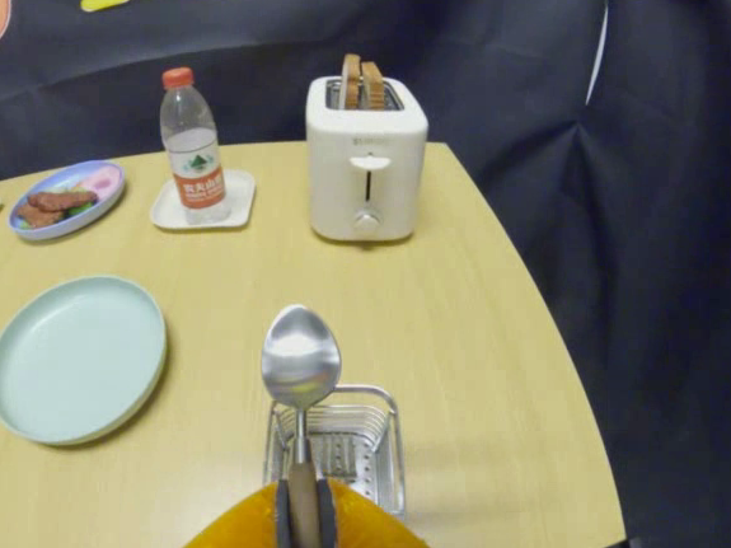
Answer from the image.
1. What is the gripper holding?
The gripper is holding a metal spoon by its handle.
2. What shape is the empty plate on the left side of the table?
The empty plate is round.
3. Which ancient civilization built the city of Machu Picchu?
The Inca civilization built Machu Picchu.
4. In this image, which is closer: the point at (486, 488) or the white toaster at (366, 159)? Answer in a sentence.
The closer one is the point at (486, 488).
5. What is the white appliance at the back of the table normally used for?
It is normally used for toasting slices of bread.
6. Does the camera see the point at (251, 176) from a shorter distance than the point at (506, 327)?
no
7. Guess how far the pale green plate at (76, 357) is from the lens. Tell me briefly.
33.0 cm from the camera.
